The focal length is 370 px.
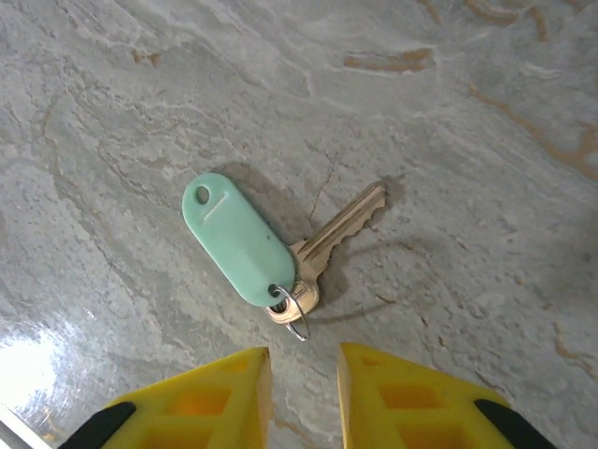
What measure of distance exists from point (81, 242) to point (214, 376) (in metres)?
0.098

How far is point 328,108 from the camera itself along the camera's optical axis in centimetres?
10.5

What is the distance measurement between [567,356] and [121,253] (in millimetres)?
143

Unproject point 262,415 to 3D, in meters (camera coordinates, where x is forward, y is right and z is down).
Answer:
(0.083, -0.009, 0.044)

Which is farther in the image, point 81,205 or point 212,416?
point 81,205

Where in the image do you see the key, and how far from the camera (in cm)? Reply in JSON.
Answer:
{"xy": [341, 227], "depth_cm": 10.7}

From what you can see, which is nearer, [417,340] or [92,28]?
[417,340]

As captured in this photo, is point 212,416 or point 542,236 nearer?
point 212,416

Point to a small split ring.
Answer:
(302, 337)

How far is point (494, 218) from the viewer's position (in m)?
0.094

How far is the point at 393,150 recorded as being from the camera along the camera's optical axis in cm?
10.0

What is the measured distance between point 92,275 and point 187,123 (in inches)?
2.83

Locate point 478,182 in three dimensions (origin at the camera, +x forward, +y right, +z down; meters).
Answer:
(0.095, 0.047, -0.011)

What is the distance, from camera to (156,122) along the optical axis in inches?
4.89

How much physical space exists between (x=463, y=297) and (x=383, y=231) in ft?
0.092

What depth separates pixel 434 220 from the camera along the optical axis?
0.099m

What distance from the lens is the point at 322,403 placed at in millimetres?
116

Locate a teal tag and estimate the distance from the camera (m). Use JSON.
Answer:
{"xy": [238, 238], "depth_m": 0.115}

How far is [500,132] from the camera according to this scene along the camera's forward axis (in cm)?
9.2

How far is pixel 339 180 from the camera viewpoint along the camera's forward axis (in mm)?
106
